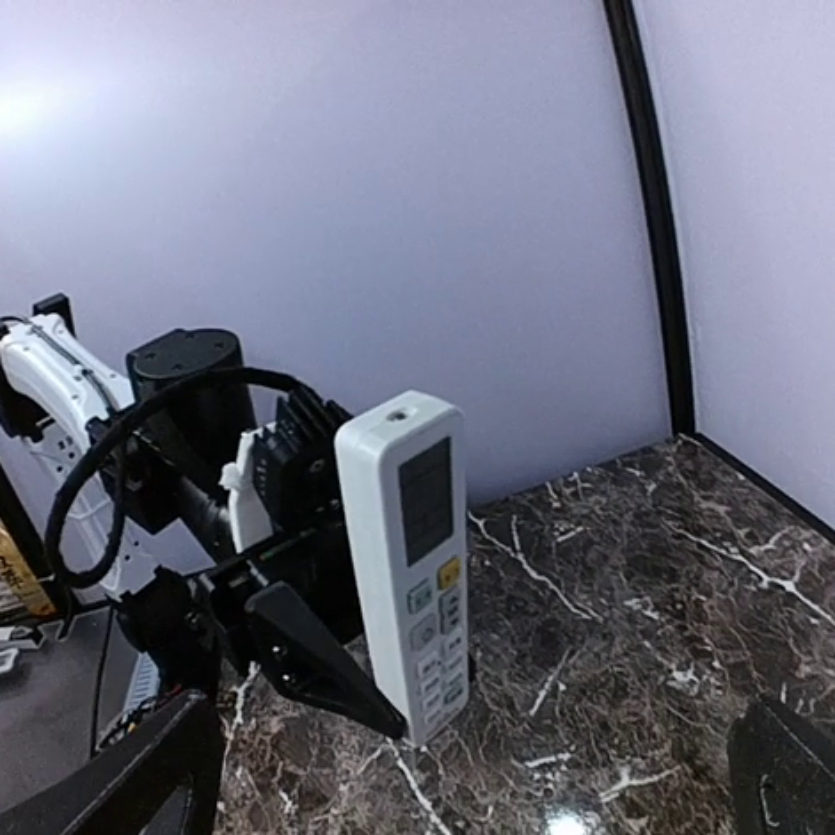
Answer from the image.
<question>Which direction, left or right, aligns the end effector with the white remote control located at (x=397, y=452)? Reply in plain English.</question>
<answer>Relative to my fingers, the white remote control located at (x=397, y=452) is on my left.</answer>
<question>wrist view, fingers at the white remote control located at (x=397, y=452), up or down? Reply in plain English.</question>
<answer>To point straight at the white remote control located at (x=397, y=452), the robot's hand shifts in its camera picture up.</answer>
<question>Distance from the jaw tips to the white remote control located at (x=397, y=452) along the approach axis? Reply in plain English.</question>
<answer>Moving straight along its axis, the tool tip reaches the level of the white remote control located at (x=397, y=452) after 82 mm.</answer>
